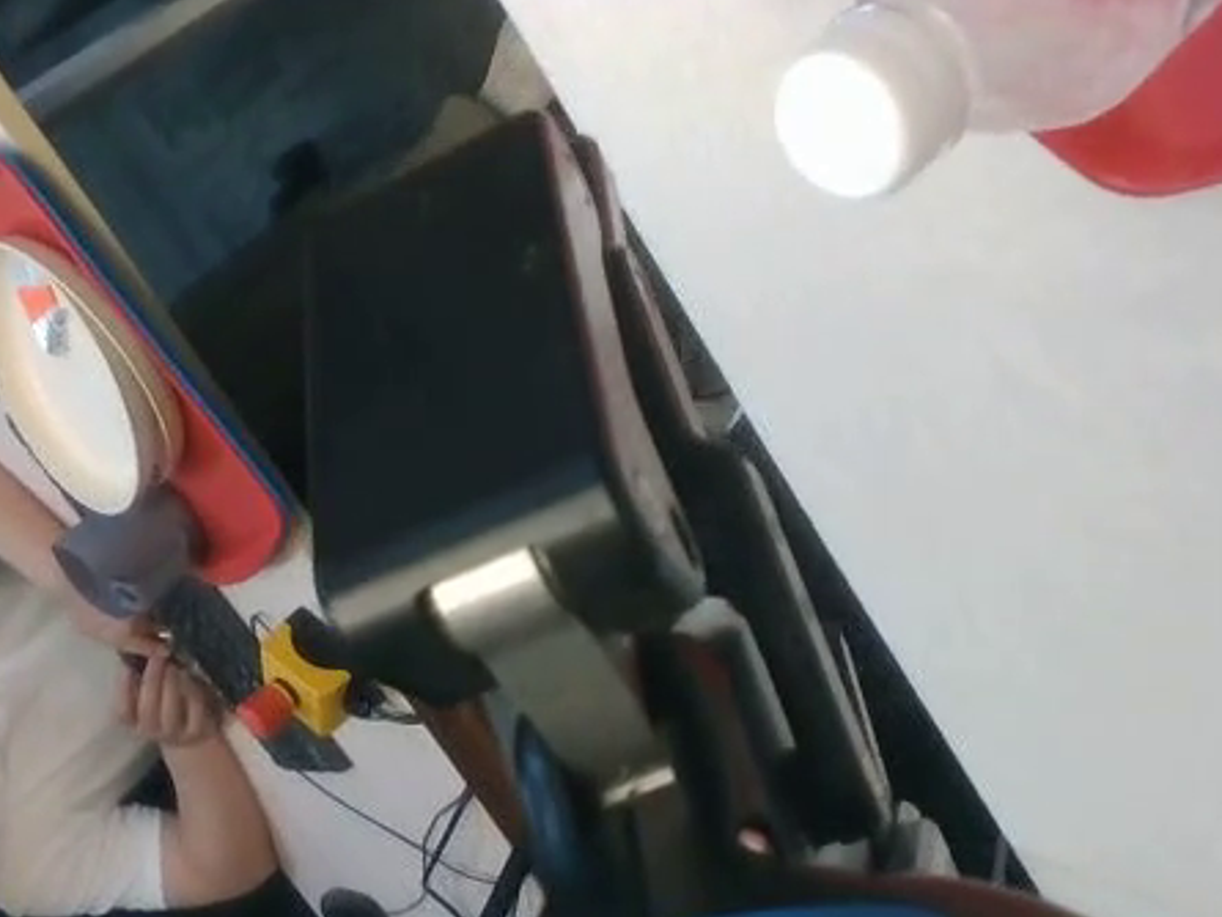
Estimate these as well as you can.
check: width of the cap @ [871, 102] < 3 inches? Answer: Yes.
